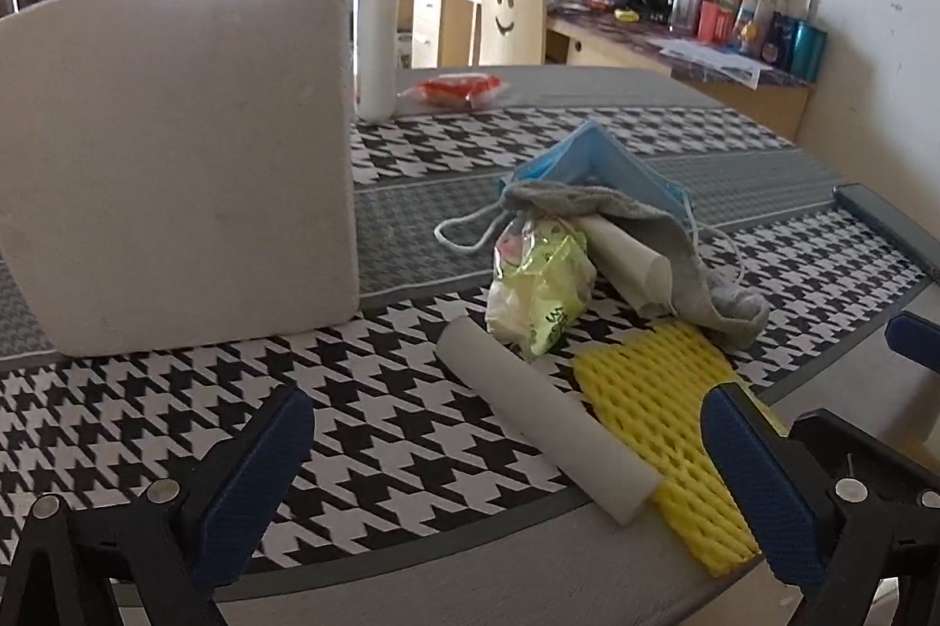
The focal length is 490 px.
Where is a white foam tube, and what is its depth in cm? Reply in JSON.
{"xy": [548, 421], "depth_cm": 16.6}
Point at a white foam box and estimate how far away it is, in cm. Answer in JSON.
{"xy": [171, 157], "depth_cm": 13.8}
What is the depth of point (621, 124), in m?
0.475
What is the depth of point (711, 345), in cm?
20.7
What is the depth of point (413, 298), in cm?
23.6
